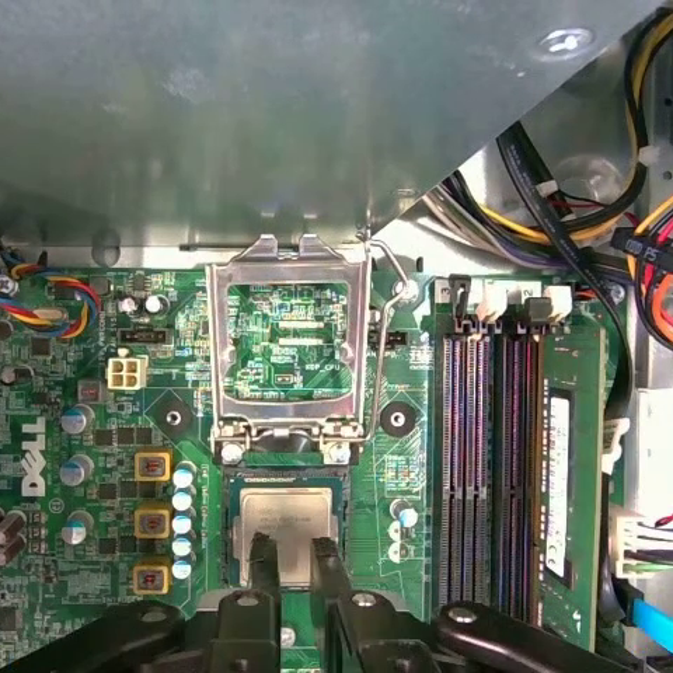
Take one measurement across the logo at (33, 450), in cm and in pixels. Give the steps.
Real span ≈ 2.4 cm
Endpoints: (33, 424), (33, 495)
Span in the image = 495 − 424 = 71 px
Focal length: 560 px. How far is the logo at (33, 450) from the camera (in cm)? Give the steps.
Distance = focal length × real span ÷ span in the image = 560 × 2.4 ÷ 71 = 18.9 cm
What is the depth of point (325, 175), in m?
0.109
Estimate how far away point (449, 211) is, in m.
0.179
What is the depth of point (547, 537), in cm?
17.4
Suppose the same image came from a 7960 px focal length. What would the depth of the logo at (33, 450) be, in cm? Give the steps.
Distance = focal length × real span ÷ span in the image = 7960 × 2.4 ÷ 71 = 269.1 cm
